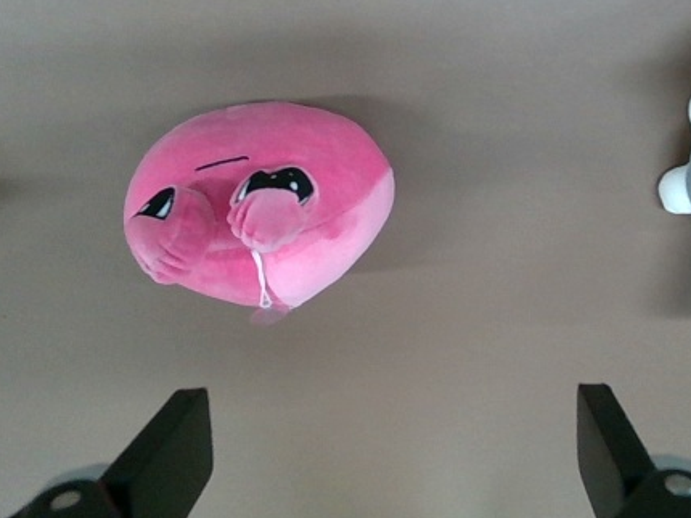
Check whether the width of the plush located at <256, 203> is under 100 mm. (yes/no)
No
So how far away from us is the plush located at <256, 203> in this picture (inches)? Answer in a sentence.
From the viewpoint of this photo, the plush located at <256, 203> is 13.2 in away.
